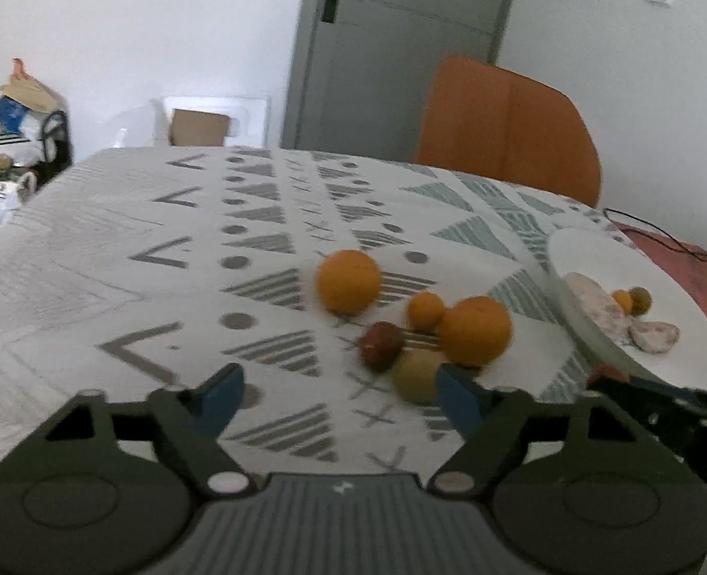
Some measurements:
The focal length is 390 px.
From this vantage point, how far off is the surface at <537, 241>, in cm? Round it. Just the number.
35
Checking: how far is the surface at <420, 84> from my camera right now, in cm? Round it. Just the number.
145
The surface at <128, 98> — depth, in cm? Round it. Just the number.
125
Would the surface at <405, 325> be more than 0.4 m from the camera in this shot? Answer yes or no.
no
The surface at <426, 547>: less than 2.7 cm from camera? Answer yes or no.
no
